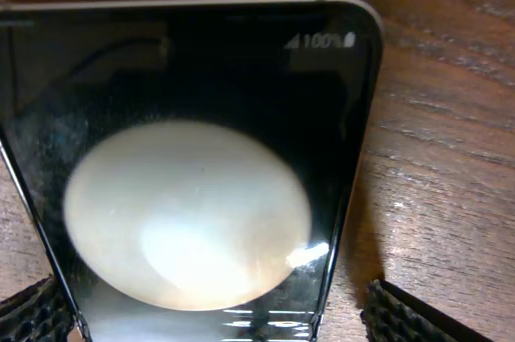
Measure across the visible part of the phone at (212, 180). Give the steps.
Physical size ≈ 7.3 cm
Opposite edges: (13, 180), (353, 180)
Apparent size = 353 - 13 = 340 px
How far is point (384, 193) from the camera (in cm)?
7.9
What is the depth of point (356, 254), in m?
0.090
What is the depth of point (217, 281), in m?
0.076
